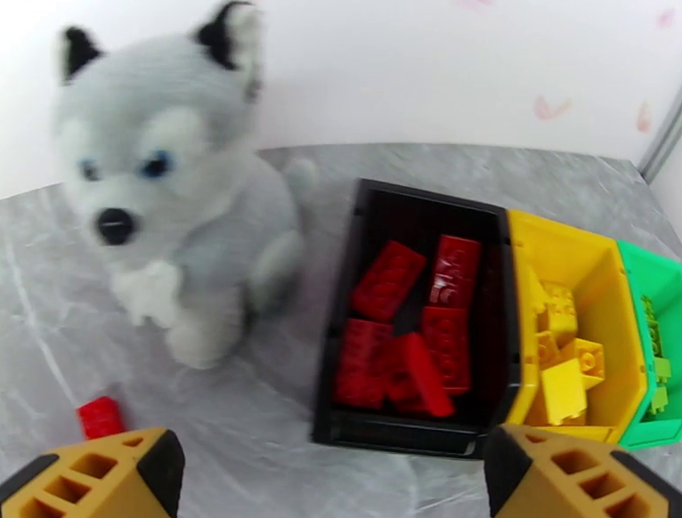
farther from camera (the spot at (416,492) vs the spot at (204,369)) = the spot at (204,369)
farthest of the spot at (201,504) and the spot at (559,159) = the spot at (559,159)
viewer distance to the spot at (334,322) = 8 in
the spot at (295,504) z-depth = 8 in
the spot at (187,203) camera distance = 6 in
est. distance the spot at (295,504) to the spot at (416,492) = 3 in
line length the spot at (334,322) to the spot at (204,369) = 5 in
